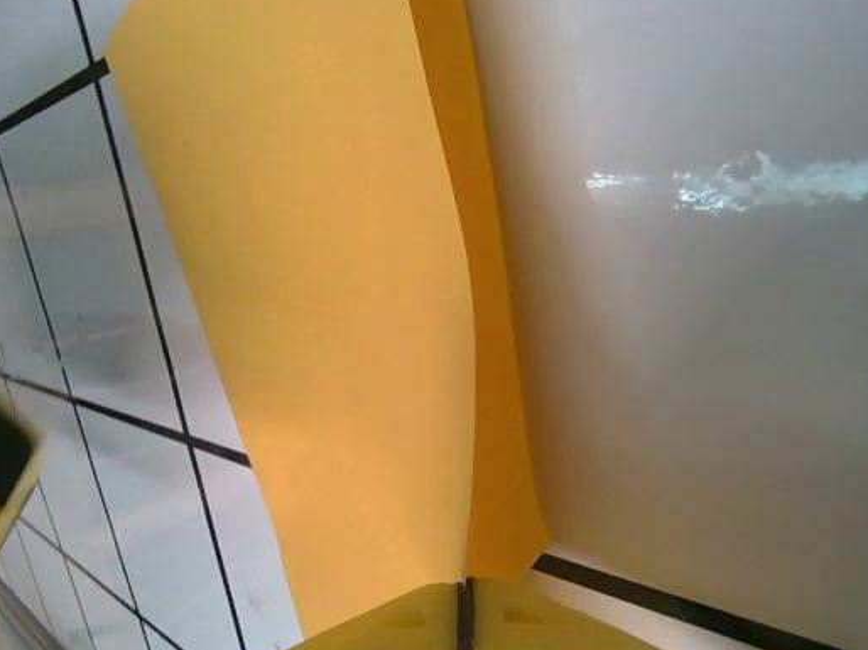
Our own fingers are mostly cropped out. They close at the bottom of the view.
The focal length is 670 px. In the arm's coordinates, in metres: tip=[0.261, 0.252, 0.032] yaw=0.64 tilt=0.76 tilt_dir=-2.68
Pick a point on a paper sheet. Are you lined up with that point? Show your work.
Paper sheet: at (301, 97)
Where the gripper would land if it went straight down: (537, 566)
Offset right in the picture ≈ -0.048 m
Offset up in the picture ≈ 0.071 m
Picture right, in the arm's axes = (cos(yaw), sin(yaw)) = (cos(0.64), sin(0.64)) = (0.802, 0.597)
Picture up, in the arm's axes = (-sin(yaw), cos(yaw)) = (-0.597, 0.802)
Move = offset right * picture right + offset up * picture up = -0.048 * (0.802, 0.597) + 0.071 * (-0.597, 0.802) = (-0.081, 0.028) m
New position = tip + move = (0.261, 0.252) + (-0.081, 0.028) = (0.180, 0.280) m
Distance to move = sqrt((-0.081)^2 + 0.028^2) = 0.086 m
Lined up (within 0.02 m)? 0.086 >= 0.02, so no
